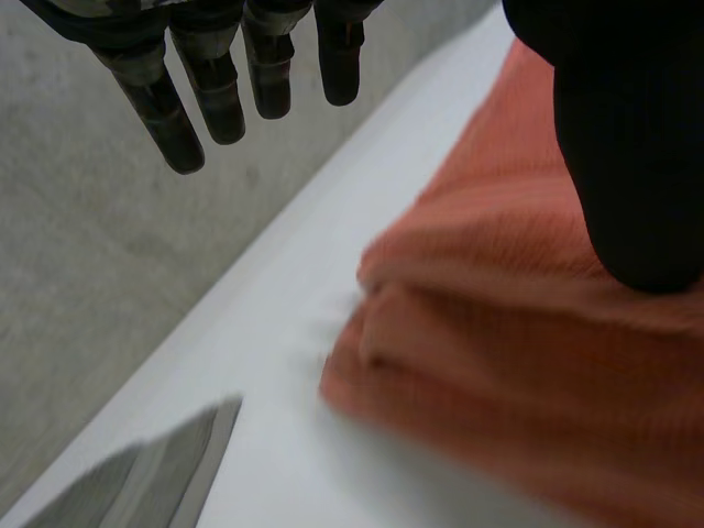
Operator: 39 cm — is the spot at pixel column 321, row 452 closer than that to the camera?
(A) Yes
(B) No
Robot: A
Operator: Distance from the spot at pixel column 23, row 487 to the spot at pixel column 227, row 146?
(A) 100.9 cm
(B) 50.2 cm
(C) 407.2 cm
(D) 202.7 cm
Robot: B
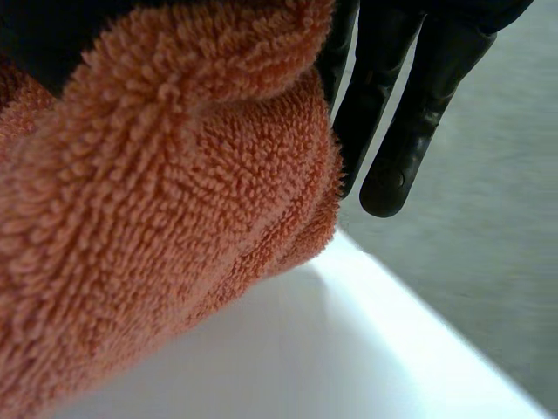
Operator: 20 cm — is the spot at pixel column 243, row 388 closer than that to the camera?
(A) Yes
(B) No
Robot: A
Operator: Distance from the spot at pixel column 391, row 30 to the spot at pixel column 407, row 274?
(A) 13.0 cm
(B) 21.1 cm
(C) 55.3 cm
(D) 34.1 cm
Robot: C
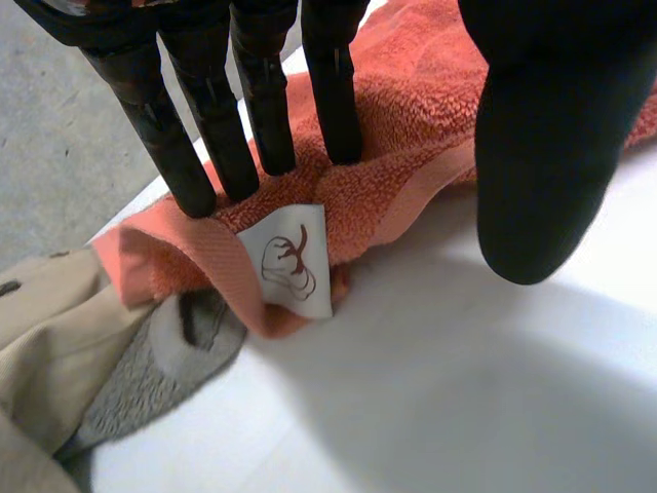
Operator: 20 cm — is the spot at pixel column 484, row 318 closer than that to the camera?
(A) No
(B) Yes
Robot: B
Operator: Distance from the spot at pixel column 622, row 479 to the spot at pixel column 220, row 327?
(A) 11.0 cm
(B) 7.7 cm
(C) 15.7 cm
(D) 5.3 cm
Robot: C
